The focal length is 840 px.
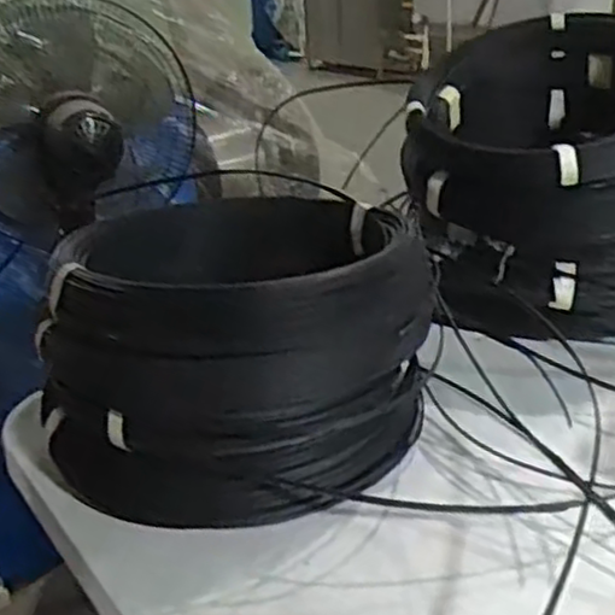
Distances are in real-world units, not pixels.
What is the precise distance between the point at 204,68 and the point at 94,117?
396 millimetres

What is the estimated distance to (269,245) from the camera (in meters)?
0.768

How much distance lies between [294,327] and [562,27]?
0.518 m

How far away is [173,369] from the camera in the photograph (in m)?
0.577

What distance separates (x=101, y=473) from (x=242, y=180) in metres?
1.118

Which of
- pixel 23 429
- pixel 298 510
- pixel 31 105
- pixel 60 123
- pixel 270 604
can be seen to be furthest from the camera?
pixel 31 105

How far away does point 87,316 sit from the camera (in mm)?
590

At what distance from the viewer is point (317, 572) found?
1.870 feet

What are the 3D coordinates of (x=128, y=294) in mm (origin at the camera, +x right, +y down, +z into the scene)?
(-120, -9, 563)

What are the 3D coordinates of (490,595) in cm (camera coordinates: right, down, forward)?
(11.6, 18.2, 54.2)

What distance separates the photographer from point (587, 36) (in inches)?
34.79

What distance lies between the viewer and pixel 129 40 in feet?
4.352

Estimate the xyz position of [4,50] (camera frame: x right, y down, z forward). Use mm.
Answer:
(-451, -383, 1238)

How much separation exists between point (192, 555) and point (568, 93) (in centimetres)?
64.5

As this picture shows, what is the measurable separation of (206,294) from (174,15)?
0.981m

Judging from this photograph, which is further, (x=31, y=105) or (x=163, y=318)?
(x=31, y=105)

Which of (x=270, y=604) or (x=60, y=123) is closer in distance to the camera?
(x=270, y=604)

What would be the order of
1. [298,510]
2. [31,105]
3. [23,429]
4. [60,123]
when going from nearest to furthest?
1. [298,510]
2. [23,429]
3. [60,123]
4. [31,105]

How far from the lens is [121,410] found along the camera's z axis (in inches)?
23.14

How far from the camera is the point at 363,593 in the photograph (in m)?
0.549

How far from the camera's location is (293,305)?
0.572m

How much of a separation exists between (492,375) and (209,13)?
3.381ft

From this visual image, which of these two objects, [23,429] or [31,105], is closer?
[23,429]
